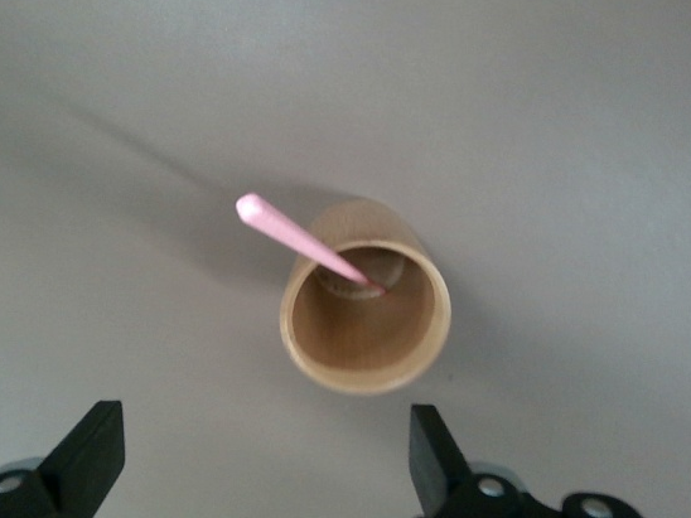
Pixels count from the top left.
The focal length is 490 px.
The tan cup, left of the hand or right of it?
right

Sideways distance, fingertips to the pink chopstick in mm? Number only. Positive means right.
-3

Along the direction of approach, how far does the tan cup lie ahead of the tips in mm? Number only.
108

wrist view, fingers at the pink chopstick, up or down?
up

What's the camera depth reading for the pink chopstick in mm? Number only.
146

